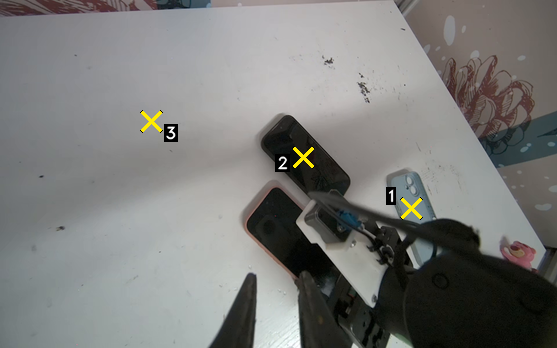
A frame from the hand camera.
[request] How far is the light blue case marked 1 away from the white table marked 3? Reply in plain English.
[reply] The distance is about 44.1 centimeters.
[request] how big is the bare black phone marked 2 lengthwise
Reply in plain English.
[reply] Looks like 12.8 centimeters.
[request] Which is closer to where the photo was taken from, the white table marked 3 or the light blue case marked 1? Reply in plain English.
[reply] The white table is in front.
